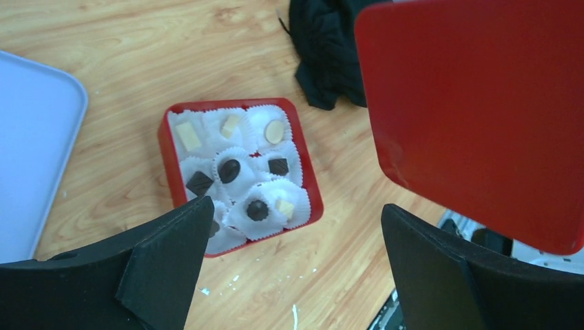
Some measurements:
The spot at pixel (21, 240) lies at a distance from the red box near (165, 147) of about 162 mm.
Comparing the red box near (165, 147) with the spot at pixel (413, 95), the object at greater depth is the red box near (165, 147).
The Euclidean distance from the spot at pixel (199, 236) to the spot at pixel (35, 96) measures 321 mm.
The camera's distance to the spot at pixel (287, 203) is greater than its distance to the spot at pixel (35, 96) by 115 mm.
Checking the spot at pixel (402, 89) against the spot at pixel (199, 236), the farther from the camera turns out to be the spot at pixel (402, 89).
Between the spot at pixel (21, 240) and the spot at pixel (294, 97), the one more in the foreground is the spot at pixel (21, 240).
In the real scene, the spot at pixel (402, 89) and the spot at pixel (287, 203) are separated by 242 mm, point to point.
